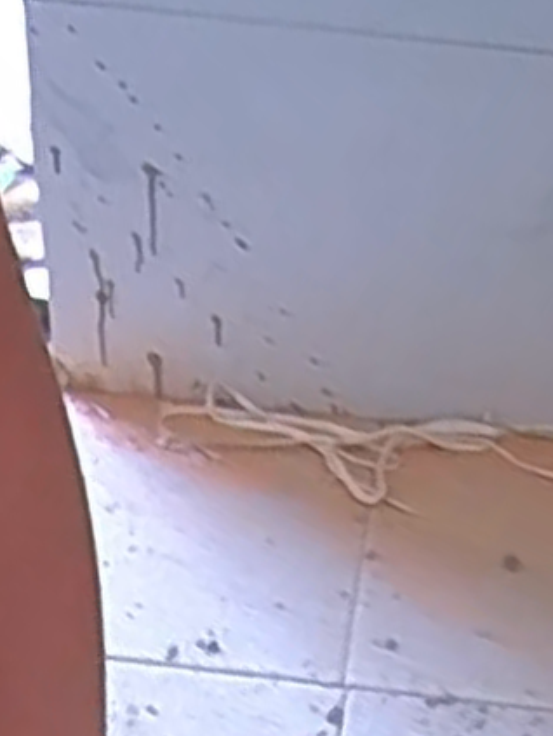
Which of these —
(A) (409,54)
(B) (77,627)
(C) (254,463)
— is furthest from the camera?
(C) (254,463)

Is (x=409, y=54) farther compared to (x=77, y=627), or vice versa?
(x=409, y=54)

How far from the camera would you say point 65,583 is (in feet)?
1.215

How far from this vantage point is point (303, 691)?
0.708 meters

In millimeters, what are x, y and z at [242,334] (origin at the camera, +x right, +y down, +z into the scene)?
(-24, -24, 912)

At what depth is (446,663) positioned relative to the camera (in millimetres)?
727

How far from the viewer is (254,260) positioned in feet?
2.906

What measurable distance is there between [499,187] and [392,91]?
98 millimetres

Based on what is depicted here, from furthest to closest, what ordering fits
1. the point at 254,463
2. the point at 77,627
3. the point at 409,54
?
the point at 254,463, the point at 409,54, the point at 77,627

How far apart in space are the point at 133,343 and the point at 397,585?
0.277m

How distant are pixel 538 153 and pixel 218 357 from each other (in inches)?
10.79

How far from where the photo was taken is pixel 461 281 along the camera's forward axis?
2.910 feet

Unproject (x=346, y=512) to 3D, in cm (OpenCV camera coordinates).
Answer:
(4.8, 9.9, 85.0)

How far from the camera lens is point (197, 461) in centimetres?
88.2

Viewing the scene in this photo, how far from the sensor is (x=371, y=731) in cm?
68.5

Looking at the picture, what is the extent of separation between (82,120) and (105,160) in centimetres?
3.0

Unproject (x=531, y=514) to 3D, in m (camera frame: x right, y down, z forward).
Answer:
(0.178, 0.102, 0.855)

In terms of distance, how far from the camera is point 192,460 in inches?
34.83

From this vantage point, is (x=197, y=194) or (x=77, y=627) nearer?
(x=77, y=627)

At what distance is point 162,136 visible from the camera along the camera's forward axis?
834mm

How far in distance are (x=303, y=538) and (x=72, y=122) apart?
30.8 cm

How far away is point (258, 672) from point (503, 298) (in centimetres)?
33.0
